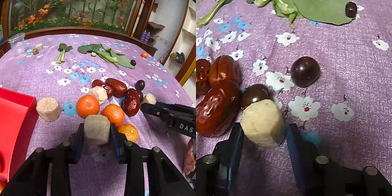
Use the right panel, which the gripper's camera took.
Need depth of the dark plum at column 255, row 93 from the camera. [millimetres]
131 mm
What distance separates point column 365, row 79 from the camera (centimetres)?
15 cm
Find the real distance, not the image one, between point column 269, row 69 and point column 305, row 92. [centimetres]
4 cm
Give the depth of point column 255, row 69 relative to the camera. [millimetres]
170 mm
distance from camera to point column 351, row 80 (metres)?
0.15 m
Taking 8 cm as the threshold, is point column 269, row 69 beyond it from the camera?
yes
